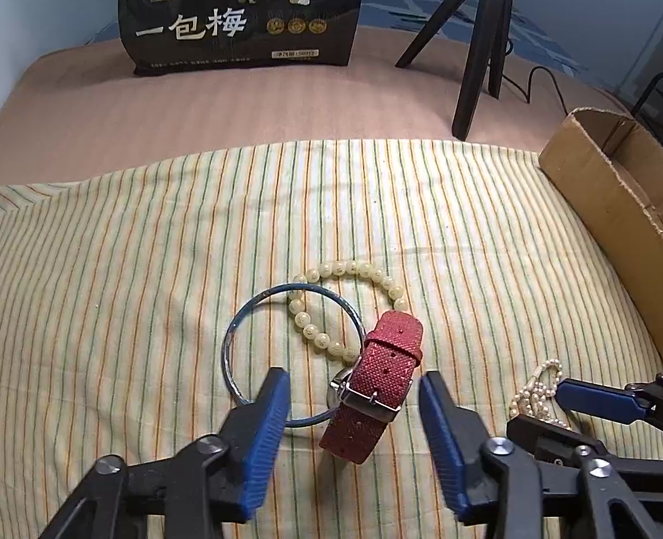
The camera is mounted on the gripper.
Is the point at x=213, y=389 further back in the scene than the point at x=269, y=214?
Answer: no
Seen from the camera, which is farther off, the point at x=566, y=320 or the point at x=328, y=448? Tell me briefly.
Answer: The point at x=566, y=320 is more distant.
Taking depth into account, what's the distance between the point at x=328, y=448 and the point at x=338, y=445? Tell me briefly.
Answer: About 0.005 m apart.
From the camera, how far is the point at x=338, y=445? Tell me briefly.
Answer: Close to 0.116 m.
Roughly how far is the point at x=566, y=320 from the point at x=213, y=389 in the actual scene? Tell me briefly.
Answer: I get 0.212 m.
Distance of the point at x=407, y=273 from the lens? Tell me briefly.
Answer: 0.196 m from the camera.
